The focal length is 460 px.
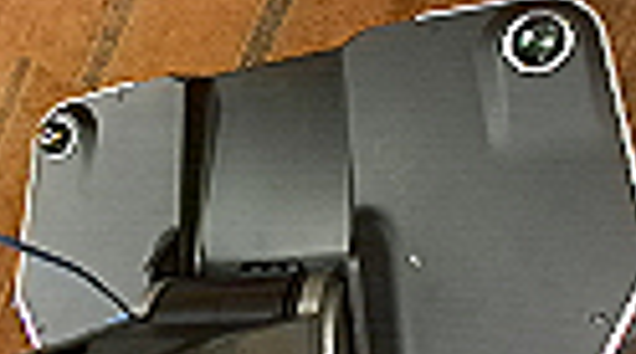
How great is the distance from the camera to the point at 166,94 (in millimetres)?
540

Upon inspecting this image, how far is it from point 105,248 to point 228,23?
1.581 feet

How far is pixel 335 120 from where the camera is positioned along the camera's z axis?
0.466 metres

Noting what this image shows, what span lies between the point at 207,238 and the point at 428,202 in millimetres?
259

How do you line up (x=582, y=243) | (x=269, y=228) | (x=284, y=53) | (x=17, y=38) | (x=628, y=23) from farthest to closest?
(x=17, y=38) → (x=284, y=53) → (x=628, y=23) → (x=269, y=228) → (x=582, y=243)

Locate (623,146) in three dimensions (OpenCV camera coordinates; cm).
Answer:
(24.4, -2.5, 37.1)

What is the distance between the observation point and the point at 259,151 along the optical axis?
51.2 centimetres

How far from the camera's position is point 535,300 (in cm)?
37.1

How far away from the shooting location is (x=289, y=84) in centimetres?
49.5

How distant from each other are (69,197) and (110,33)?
499 millimetres

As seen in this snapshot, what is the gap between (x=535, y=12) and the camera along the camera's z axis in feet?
1.332

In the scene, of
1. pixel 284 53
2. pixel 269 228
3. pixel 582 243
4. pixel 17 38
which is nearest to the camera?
pixel 582 243

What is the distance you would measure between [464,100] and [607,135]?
11.7 cm

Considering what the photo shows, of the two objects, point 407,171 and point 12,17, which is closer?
point 407,171

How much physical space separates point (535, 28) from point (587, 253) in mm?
195

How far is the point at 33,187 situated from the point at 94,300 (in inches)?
6.74

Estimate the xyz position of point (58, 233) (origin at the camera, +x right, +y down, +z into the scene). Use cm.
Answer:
(-30.9, 6.8, 55.2)

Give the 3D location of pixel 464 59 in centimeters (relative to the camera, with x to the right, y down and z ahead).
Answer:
(13.1, -10.6, 41.8)

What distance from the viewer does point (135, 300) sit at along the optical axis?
502 mm

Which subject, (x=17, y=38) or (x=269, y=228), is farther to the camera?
(x=17, y=38)

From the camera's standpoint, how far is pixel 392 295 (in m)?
0.400

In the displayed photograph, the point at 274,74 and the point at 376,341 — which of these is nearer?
the point at 376,341

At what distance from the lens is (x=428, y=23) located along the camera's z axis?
1.425ft
